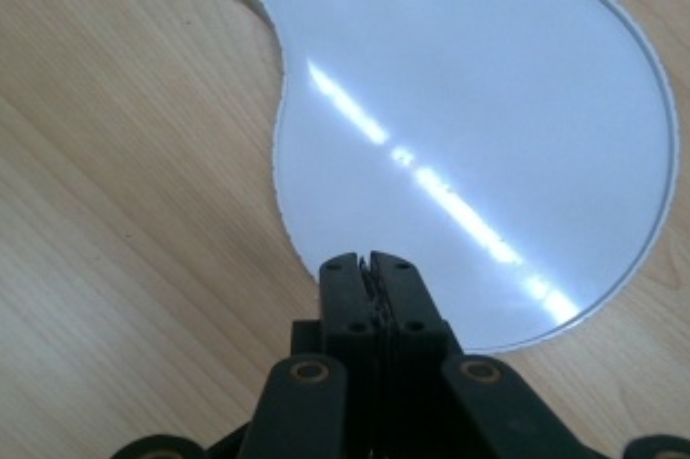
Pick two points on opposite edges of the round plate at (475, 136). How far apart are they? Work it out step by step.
True size ≈ 17.0 cm
Opposite edges: (276, 176), (675, 176)
Size in pixels = 675 - 276 = 399 px
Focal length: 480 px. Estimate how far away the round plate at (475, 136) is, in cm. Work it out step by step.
Distance = focal length * true size / size in pixels = 480 * 17.0 / 399 = 20.5 cm
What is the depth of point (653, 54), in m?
0.20
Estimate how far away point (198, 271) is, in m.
0.23
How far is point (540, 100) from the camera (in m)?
0.21
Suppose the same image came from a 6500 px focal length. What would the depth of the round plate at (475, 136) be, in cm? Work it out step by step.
Distance = focal length * true size / size in pixels = 6500 * 17.0 / 399 = 276.9 cm
